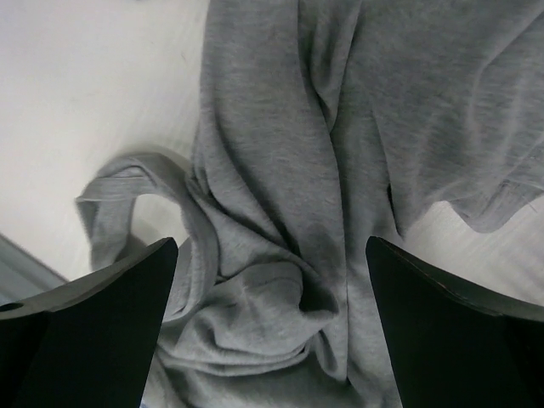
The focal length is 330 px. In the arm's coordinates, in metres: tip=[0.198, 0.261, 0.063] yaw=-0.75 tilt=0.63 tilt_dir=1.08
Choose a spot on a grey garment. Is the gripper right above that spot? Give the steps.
Grey garment: at (354, 114)
Spot straight below the gripper: (280, 226)
Gap right in the picture ~ 0.035 m
Gap up in the picture ~ 0.058 m
Picture right, in the arm's axes = (cos(yaw), sin(yaw)) = (cos(-0.75), sin(-0.75)) = (0.732, -0.682)
Picture up, in the arm's axes = (-sin(yaw), cos(yaw)) = (0.682, 0.732)
Move = gap right * picture right + gap up * picture up = 0.035 * (0.732, -0.682) + 0.058 * (0.682, 0.732) = (0.065, 0.019) m
New position = tip + move = (0.198, 0.261) + (0.065, 0.019) = (0.263, 0.280) m
Distance to move = sqrt(0.065**2 + 0.019**2) = 0.068 m
Lined up (within 0.02 m)? 0.068 >= 0.02, so no
